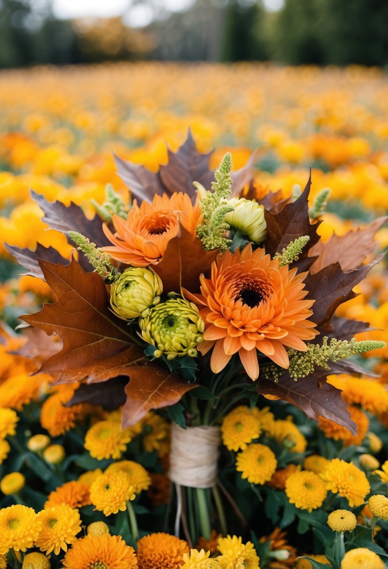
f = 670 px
I need to know which of the green chrysanthemum bud at (173, 328) and the twine wrapping is farther from the camera. Answer: Probably the twine wrapping.
How far away from the viewer does the brown oak leaf at (290, 224) sit (cm)? Answer: It's 55.8 cm away.
Which is farther away in this picture, the point at (37, 319) or the point at (249, 419)? Answer: That would be the point at (249, 419).
Please give distance of the green chrysanthemum bud at (173, 328) from the point at (238, 336). Answer in cm. Answer: They're about 4.9 cm apart.
Could you estimate how far the point at (238, 336) is from the camera (cm)? Answer: Roughly 50.0 cm.
